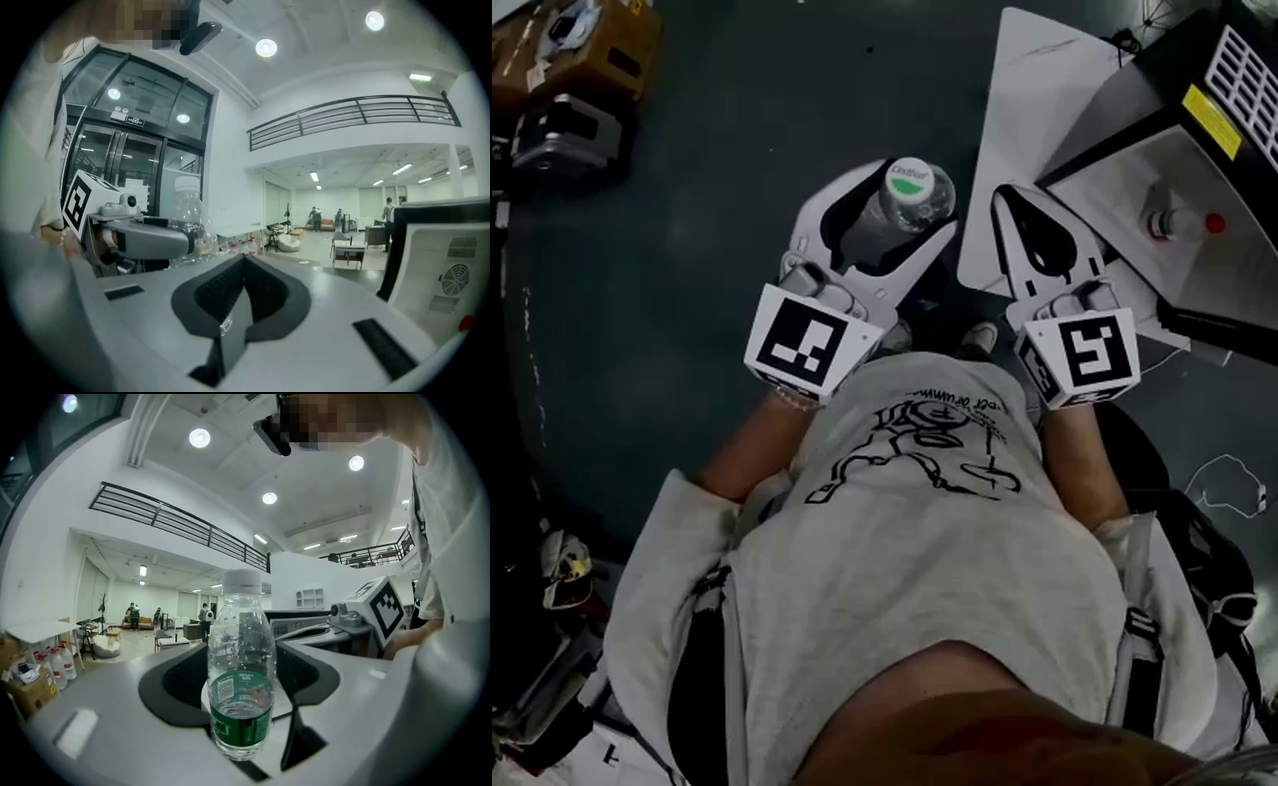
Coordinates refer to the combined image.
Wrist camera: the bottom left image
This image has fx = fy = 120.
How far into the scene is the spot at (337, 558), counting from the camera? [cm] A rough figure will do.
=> 442 centimeters
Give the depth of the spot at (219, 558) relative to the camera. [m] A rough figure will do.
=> 3.15 meters
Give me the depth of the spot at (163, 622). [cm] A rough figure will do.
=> 550 centimeters
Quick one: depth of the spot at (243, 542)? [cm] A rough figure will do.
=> 421 centimeters
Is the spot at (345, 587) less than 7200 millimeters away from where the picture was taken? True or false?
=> True
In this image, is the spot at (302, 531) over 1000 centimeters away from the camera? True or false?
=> False
